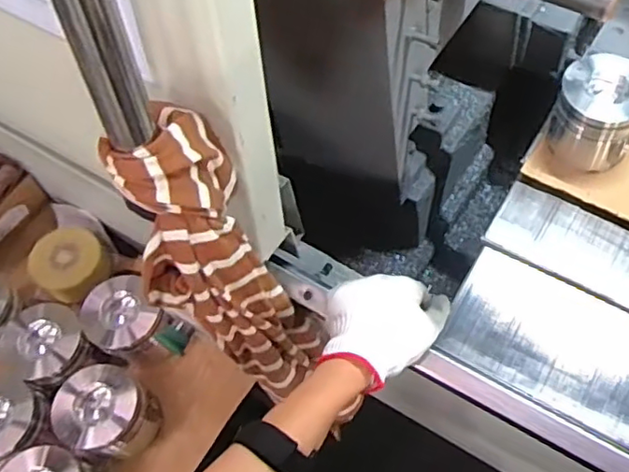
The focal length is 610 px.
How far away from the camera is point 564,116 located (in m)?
0.64

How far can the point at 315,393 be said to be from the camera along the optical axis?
1.587ft

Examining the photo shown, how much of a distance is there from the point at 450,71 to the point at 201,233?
0.64m

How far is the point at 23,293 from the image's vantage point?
0.87 meters

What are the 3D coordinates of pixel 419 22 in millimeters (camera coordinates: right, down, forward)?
(110, -221, 629)

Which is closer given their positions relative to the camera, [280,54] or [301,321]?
[301,321]

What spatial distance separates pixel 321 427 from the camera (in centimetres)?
47.5

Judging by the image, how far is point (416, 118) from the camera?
0.73 meters

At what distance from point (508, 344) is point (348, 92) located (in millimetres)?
339

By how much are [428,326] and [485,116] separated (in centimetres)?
51.6

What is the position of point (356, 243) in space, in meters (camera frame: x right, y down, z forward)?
(0.075, 0.013, 1.045)

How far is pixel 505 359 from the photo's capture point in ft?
1.93

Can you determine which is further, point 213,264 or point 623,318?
point 623,318

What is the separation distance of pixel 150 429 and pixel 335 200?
0.46 meters

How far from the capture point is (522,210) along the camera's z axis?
66.0cm

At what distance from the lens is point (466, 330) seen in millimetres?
609

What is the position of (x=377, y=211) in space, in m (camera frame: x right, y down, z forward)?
(0.109, -0.041, 1.025)

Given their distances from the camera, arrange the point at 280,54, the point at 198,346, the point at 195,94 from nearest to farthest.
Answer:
1. the point at 195,94
2. the point at 280,54
3. the point at 198,346

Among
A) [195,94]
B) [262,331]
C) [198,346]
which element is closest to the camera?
[195,94]

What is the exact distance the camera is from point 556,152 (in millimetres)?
667

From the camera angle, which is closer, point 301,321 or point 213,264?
point 213,264

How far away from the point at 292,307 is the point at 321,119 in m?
0.32

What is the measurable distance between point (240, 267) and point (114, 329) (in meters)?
0.35
